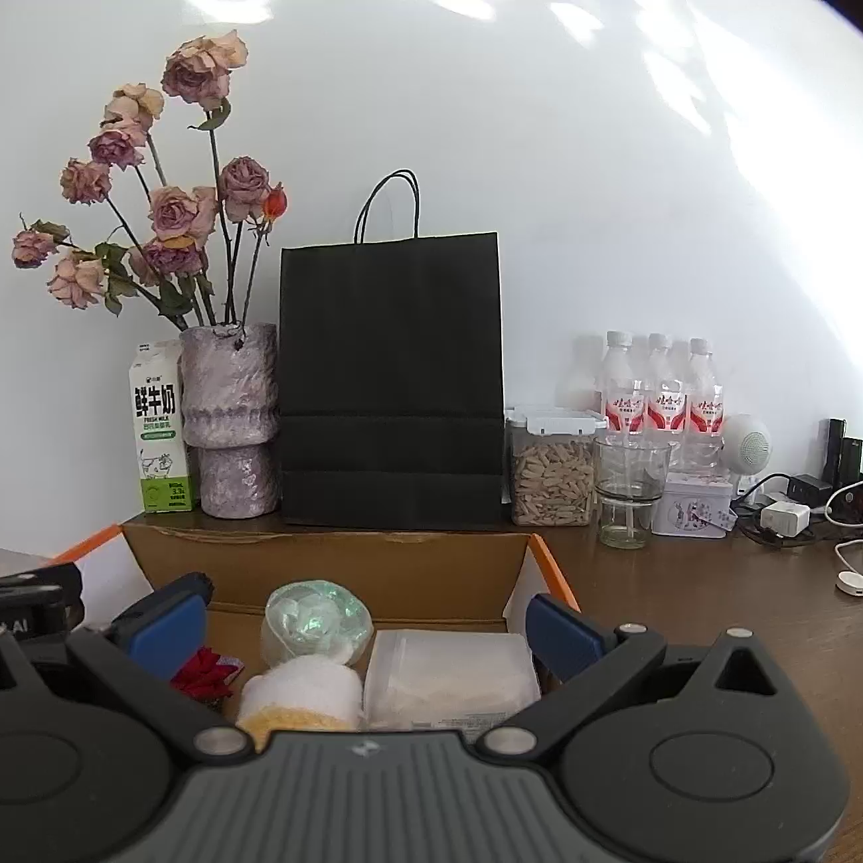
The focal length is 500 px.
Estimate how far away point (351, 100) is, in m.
0.55
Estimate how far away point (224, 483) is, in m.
0.61
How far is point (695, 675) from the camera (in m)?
0.06
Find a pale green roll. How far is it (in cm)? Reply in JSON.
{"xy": [317, 615], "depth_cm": 27.0}
